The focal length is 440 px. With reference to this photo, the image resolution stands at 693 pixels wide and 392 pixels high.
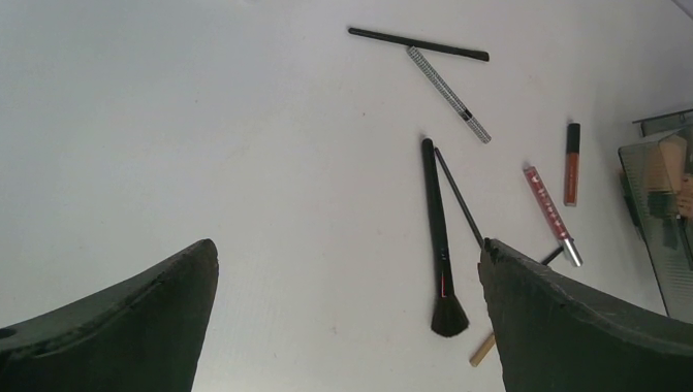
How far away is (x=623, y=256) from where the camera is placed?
0.588 metres

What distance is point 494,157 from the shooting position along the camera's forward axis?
480mm

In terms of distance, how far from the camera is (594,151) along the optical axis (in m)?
0.571

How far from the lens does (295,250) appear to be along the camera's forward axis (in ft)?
1.192

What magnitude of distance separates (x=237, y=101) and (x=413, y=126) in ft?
0.564

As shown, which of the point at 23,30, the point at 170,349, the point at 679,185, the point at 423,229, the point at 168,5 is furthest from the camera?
the point at 679,185

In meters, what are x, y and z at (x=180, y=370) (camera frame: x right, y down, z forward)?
(-0.044, 0.046, 0.117)

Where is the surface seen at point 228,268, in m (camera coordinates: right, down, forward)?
(-0.089, 0.055, 0.336)

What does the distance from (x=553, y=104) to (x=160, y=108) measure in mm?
446

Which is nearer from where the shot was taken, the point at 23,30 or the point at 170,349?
the point at 170,349

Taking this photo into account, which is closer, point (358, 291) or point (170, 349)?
point (170, 349)

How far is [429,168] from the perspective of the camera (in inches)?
16.80

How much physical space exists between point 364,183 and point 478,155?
14.7cm

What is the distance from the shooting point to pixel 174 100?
1.065 ft

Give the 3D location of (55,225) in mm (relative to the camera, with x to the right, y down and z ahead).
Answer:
(-187, 19, 285)

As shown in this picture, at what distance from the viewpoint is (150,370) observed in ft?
0.328

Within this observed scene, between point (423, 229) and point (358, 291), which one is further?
point (423, 229)

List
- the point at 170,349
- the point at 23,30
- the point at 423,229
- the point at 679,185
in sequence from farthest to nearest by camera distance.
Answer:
the point at 679,185, the point at 423,229, the point at 23,30, the point at 170,349

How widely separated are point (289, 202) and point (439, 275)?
0.167m

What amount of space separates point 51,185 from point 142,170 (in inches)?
2.15

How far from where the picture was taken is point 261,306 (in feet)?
1.136

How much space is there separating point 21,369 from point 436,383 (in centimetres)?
41.5

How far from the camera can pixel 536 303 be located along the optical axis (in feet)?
0.335
